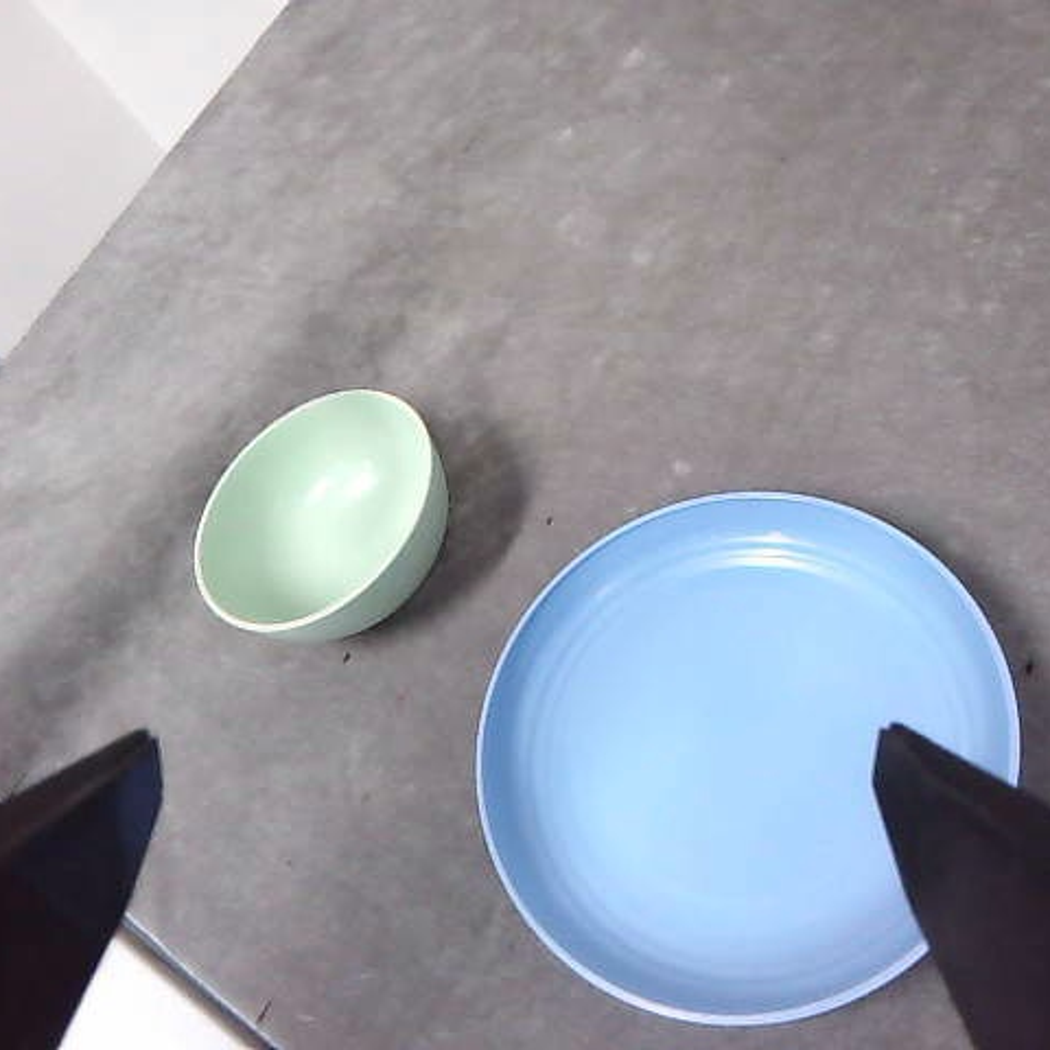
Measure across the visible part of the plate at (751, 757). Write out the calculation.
Real size ≈ 19.7 cm
Edge pixels: (609, 995), (869, 516)
Size in pixels = √((869 - 609)² + (995 - 516)²) = 545 px
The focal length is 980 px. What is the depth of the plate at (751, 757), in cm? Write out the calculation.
Distance = focal length · real size / size in pixels = 980 · 19.7 / 545 = 35.4 cm
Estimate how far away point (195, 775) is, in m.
0.491
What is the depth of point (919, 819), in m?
0.109
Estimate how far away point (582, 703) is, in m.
0.411
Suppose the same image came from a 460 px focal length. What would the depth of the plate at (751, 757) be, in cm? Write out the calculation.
Distance = focal length · real size / size in pixels = 460 · 19.7 / 545 = 16.6 cm
